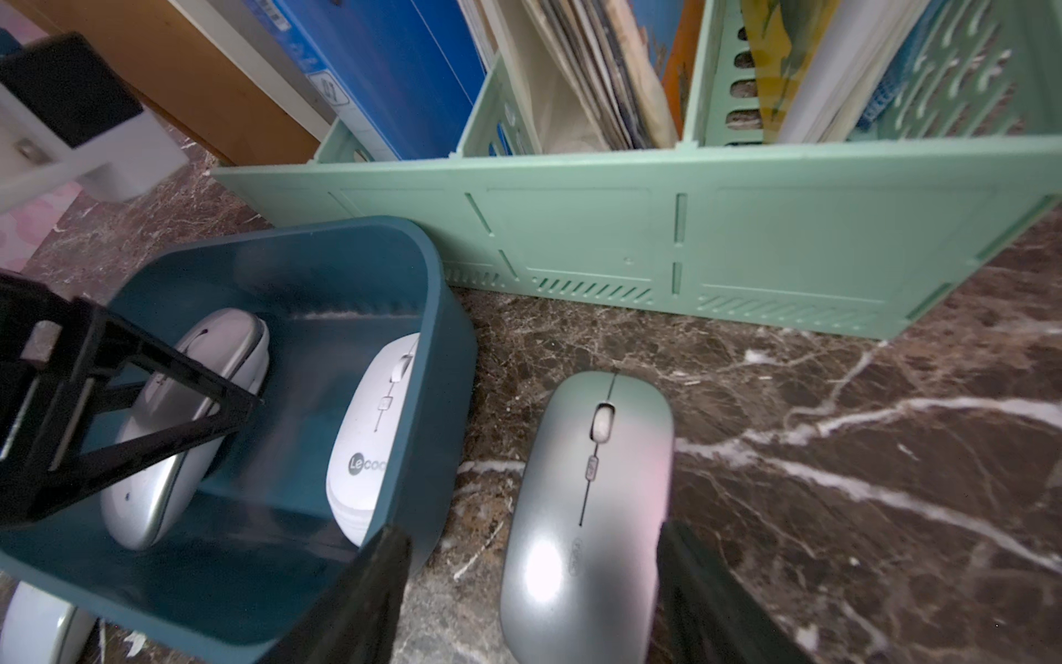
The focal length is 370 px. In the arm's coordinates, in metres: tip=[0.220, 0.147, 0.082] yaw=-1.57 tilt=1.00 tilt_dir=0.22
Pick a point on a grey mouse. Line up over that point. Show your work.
Grey mouse: at (598, 471)
Where the gripper would land: (571, 548)
Error right in the image ≈ 0.012 m
Error up in the image ≈ 0.025 m
Image right, in the arm's axes = (cos(yaw), sin(yaw)) = (cos(-1.57), sin(-1.57)) = (0.001, -1.000)
Image up, in the arm's axes = (-sin(yaw), cos(yaw)) = (1.000, 0.001)
Move = error right · image right + error up · image up = 0.012 · (0.001, -1.000) + 0.025 · (1.000, 0.001) = (0.025, -0.012) m
New position = tip + move = (0.220, 0.147) + (0.025, -0.012) = (0.245, 0.135) m
Distance to move = √(0.025² + (-0.012)²) = 0.028 m
Lined up already (within 0.02 m)? 0.028 ≥ 0.02, so no
